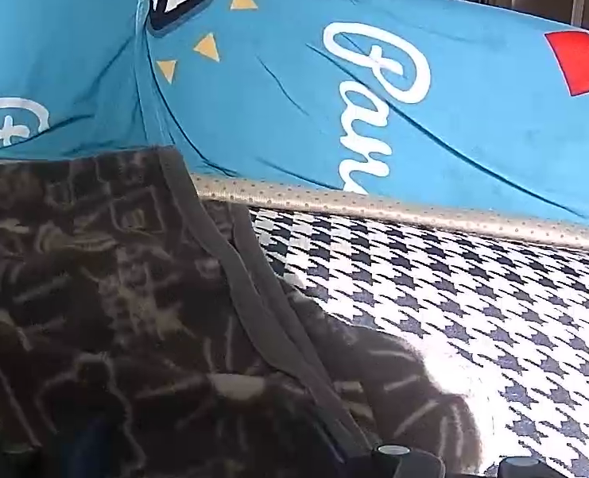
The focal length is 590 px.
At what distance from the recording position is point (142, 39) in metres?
0.423

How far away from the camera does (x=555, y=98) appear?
43.7 cm

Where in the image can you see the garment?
(42,337)

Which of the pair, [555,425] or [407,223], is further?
[407,223]

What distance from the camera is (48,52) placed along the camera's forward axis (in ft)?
1.395

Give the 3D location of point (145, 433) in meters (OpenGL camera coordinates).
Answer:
(-0.037, -0.049, -0.139)

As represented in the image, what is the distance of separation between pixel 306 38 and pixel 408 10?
0.279 feet

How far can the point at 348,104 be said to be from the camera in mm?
437

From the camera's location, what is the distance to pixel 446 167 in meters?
0.444

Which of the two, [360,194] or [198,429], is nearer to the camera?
[198,429]

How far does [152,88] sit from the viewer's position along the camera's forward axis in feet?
1.397

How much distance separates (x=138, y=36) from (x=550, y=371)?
0.361 m

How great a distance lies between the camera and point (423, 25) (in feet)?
1.410

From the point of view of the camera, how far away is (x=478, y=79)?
434 mm

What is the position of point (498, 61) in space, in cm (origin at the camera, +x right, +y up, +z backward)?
(16.3, 14.0, -43.3)

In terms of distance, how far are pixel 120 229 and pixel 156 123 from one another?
0.236 metres

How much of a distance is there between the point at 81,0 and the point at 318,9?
0.186 metres

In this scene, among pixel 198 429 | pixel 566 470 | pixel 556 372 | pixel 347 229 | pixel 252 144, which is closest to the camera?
pixel 198 429
